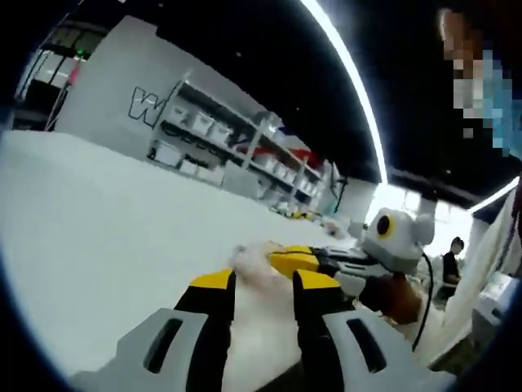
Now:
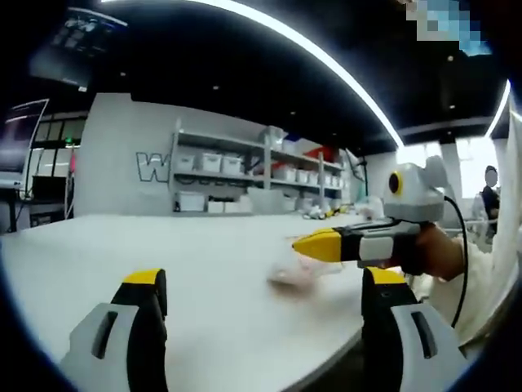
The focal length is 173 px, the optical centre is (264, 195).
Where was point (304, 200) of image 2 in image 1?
[275, 193]
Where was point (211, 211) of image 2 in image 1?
[183, 169]
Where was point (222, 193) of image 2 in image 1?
[199, 157]
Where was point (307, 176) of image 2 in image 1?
[286, 172]
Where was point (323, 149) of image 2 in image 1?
[310, 154]
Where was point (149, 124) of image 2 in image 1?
[160, 63]
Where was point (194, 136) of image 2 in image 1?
[197, 92]
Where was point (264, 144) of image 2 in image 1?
[258, 126]
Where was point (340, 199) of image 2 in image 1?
[307, 205]
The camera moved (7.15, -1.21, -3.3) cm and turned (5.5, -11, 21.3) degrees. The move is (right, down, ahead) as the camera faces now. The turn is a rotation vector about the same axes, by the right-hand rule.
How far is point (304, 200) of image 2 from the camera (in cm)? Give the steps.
Match in image 1: (275, 193)
Lens distortion: small
With the camera's turn undone = (275, 193) rotated by (-5.5, 11, -21.3) degrees = (310, 199)
Parallax in x = 310 - 304 = 6 px, too small to triangulate
Depth ~ 336.4 cm
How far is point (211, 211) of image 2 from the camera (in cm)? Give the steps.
Match in image 1: (183, 169)
Lens distortion: too large to triangulate
Depth ~ 234.5 cm
